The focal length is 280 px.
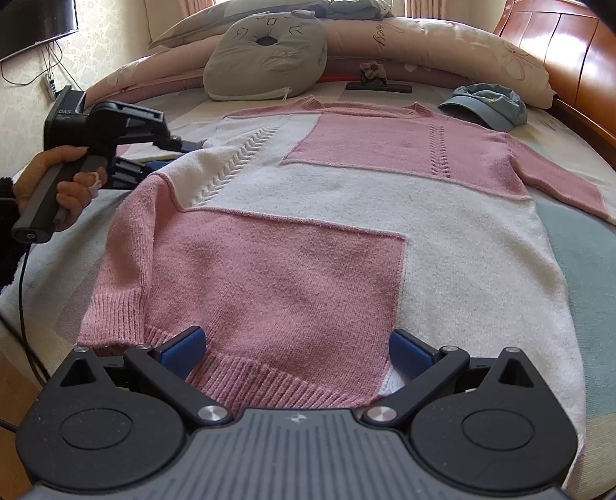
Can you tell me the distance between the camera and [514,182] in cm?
23.7

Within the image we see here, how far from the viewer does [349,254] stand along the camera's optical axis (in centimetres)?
19.6

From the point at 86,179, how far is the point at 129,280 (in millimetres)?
134

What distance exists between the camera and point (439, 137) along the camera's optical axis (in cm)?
34.2

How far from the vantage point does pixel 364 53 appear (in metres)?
0.613

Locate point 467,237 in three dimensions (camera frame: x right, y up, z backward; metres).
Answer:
(0.135, 0.021, -0.201)

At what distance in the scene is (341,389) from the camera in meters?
0.132

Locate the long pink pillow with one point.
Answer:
(442, 43)

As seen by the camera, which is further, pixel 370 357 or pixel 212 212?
pixel 212 212

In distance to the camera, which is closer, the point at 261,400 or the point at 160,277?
the point at 261,400

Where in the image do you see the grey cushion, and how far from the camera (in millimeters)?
[265,54], 541 millimeters

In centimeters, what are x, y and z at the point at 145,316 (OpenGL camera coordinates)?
(-10.2, -3.5, -17.0)

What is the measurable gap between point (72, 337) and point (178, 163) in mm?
193

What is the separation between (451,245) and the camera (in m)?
0.195

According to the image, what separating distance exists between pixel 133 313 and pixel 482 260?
0.804ft

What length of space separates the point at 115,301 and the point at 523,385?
8.46 inches

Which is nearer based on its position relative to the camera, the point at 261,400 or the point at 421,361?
the point at 421,361

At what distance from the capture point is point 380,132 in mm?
356

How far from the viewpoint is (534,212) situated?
20.5cm
